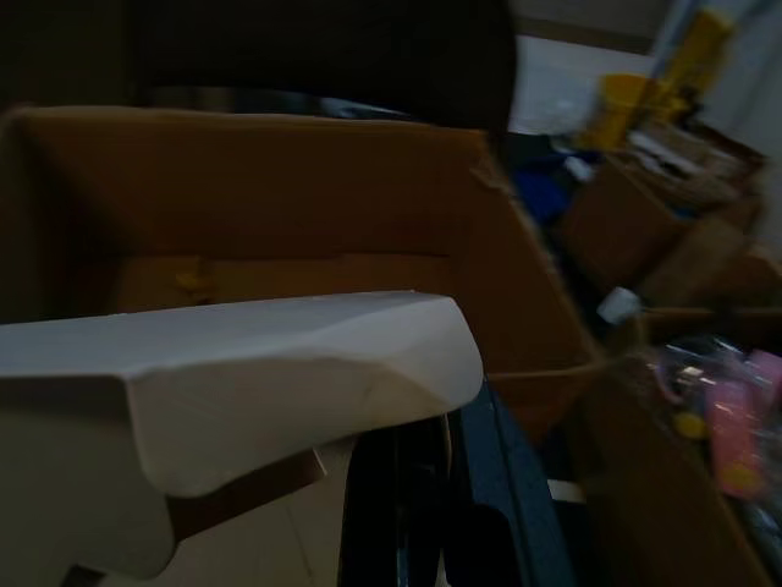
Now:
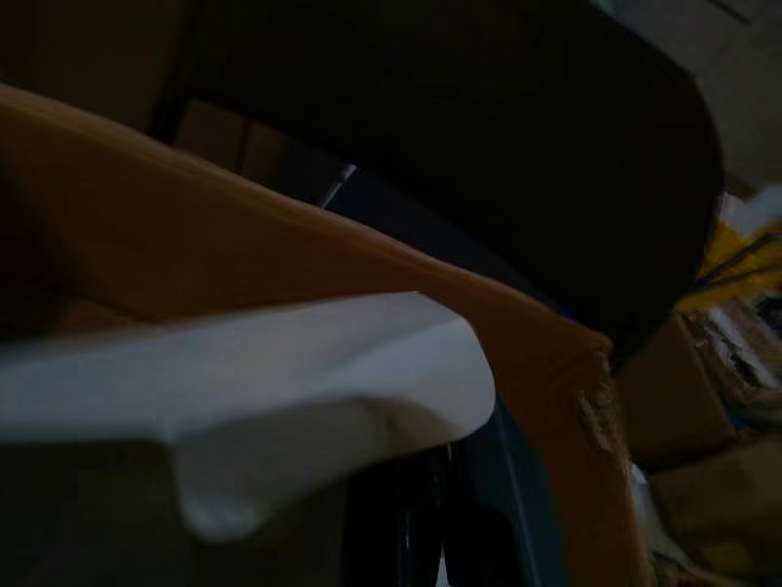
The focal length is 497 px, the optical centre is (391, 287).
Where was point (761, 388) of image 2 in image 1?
[689, 177]
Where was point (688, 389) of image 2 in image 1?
[636, 206]
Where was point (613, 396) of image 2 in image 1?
[486, 157]
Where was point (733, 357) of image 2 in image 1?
[661, 164]
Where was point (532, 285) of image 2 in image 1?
[417, 119]
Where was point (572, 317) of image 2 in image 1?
[451, 128]
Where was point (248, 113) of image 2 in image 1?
[192, 83]
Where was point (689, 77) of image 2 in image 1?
out of view
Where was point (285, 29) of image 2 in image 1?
[193, 19]
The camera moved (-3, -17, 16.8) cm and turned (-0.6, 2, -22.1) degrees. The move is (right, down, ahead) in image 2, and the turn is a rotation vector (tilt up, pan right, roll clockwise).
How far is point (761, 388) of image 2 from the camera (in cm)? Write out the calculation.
In image 1: (689, 177)
Lens distortion: small
Without the rotation = (689, 177) rotated by (0.6, -2, 22.1) degrees = (686, 289)
Shift in y = 289 - 388 = -99 px
Pixels from centre = 289 - 287 = 2 px
Depth = (focal length * move down - pixels from centre * move ahead) / shift = (497 * (-17) - 2 * 16.8) / (-99) = (-8449 - 33.6) / (-99) = -8482.6 / (-99) = 85.7 cm
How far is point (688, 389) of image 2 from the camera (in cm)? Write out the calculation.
In image 1: (636, 206)
Lens distortion: small
Without the rotation = (636, 206) rotated by (0.6, -2, 22.1) degrees = (628, 296)
Shift in y = 296 - 389 = -93 px
Pixels from centre = 296 - 287 = 9 px
Depth = (focal length * move down - pixels from centre * move ahead) / shift = (497 * (-17) - 9 * 16.8) / (-93) = (-8449 - 151.2) / (-93) = -8600.2 / (-93) = 92.5 cm
